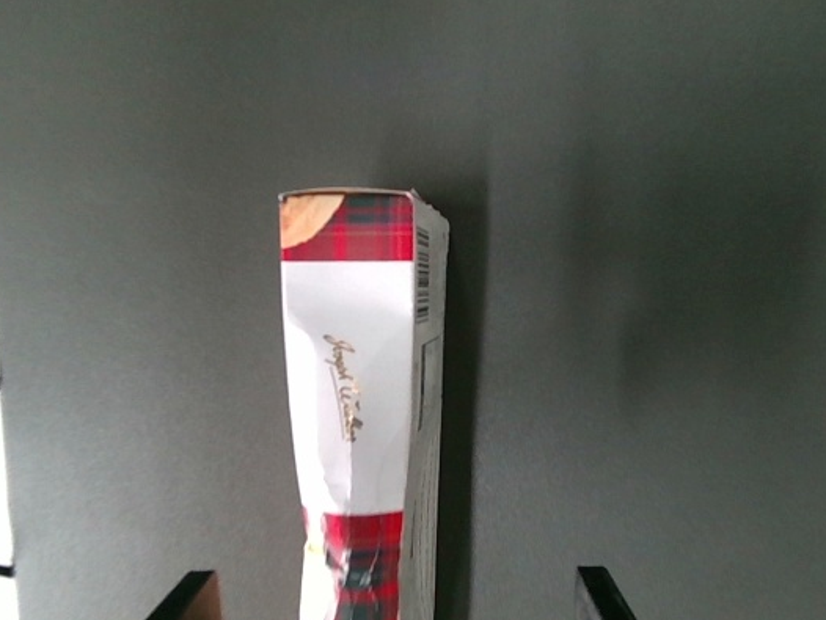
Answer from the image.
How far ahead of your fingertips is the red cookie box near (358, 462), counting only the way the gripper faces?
About 1.6 centimetres, forward only.
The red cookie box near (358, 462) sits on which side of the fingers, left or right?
Pretty sure it's left.
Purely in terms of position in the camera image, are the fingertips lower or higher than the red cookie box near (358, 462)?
The fingertips are lower in the camera image.
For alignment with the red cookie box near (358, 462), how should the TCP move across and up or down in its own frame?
It's 1.1 centimetres to the left and 2.5 centimetres up.
